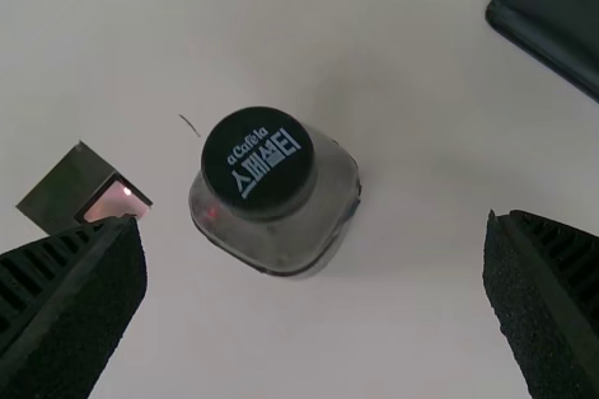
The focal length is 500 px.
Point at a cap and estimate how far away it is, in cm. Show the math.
Pixel: (260, 150)
Edges: (202, 162), (313, 162)
Size in the image = 313 - 202 = 111 px
True size ≈ 3.7 cm
Distance = focal length · true size / size in the image = 500 · 3.7 / 111 = 16.7 cm
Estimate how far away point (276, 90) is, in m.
0.349
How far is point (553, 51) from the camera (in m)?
0.347
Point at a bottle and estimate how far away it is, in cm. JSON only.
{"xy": [276, 188], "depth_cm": 16.7}
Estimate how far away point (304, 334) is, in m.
0.314
